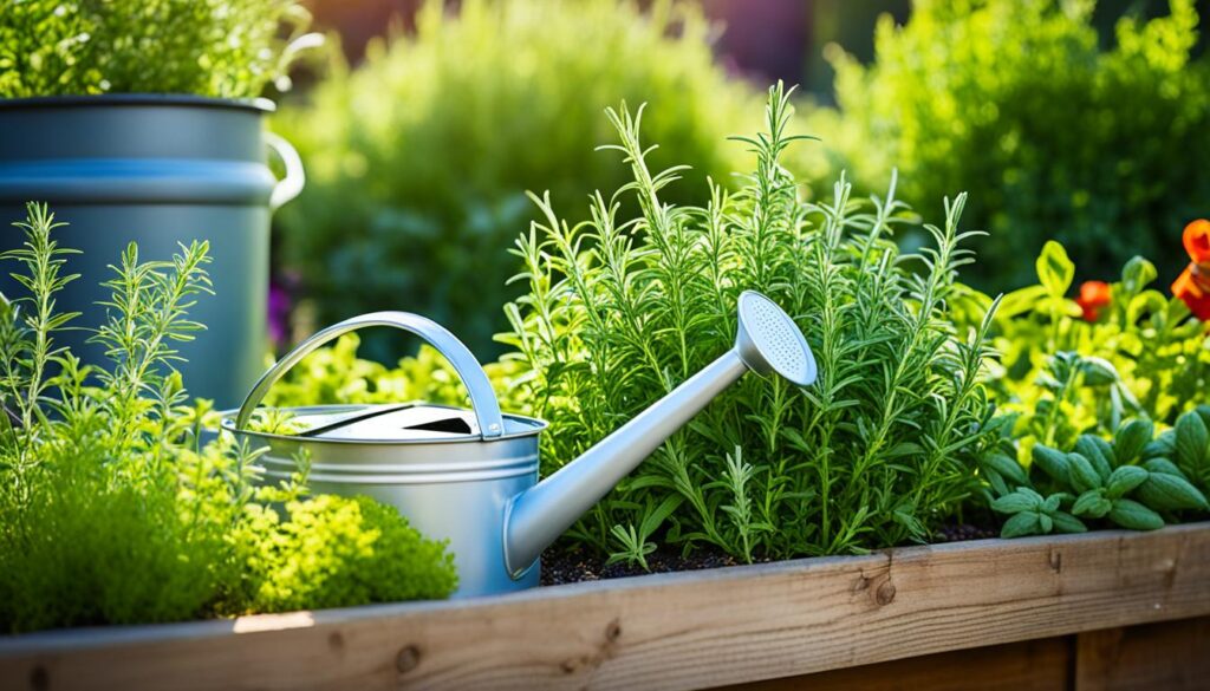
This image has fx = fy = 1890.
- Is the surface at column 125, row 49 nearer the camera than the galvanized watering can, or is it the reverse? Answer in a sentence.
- Looking at the surface at column 125, row 49 and the galvanized watering can, the camera sits closer to the galvanized watering can.
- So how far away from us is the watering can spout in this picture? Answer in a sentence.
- The distance between the lens and the watering can spout is 128 centimetres.
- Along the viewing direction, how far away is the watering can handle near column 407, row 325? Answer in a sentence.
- The watering can handle near column 407, row 325 has a depth from the camera of 129 centimetres.
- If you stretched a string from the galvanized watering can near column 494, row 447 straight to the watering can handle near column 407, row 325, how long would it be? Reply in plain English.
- Straight-line distance, the galvanized watering can near column 494, row 447 to the watering can handle near column 407, row 325: 10 centimetres.
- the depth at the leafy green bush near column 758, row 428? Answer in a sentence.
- Seen from the camera, the leafy green bush near column 758, row 428 lies at a depth of 141 centimetres.
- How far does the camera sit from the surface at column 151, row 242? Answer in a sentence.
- The distance from the camera to the surface at column 151, row 242 is 152 centimetres.
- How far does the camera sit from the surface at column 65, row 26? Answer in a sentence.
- The camera depth at the surface at column 65, row 26 is 158 centimetres.
